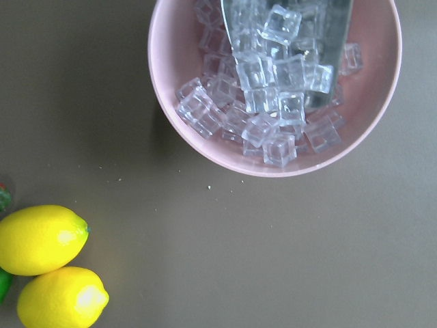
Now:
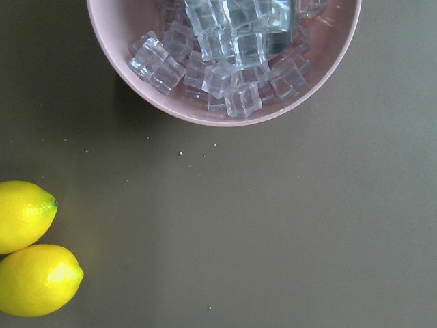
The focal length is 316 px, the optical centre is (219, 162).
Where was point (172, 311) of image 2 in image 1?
out of view
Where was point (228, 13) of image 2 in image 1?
[275, 73]
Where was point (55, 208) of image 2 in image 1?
[87, 233]
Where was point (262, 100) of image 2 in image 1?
[296, 148]
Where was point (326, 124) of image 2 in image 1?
[348, 169]
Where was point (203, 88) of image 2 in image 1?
[242, 135]
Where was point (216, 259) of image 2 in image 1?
[234, 290]
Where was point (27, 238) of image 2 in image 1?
[59, 262]
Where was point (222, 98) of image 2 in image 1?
[260, 147]
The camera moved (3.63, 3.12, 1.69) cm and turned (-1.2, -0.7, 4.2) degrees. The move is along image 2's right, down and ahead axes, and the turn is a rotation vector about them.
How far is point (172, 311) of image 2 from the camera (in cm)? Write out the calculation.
Same point in image 1: out of view, so can't triangulate
Depth by eye ~ 35.9 cm
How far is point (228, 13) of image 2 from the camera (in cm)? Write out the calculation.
Same point in image 1: (275, 73)
Lens distortion: small
Without the rotation = (275, 73) rotated by (1.2, 0.7, -4.2) degrees = (272, 62)
Disparity in y = 62 - 13 = 49 px
Pixels from centre = 62 - 162 = -100 px
Depth = (focal length * move down - pixels from centre * move ahead) / disparity = (316 * 3.12 - (-100) * 1.69) / 49 = (985.92 - (-169)) / 49 = 1154.92 / 49 = 23.6 cm
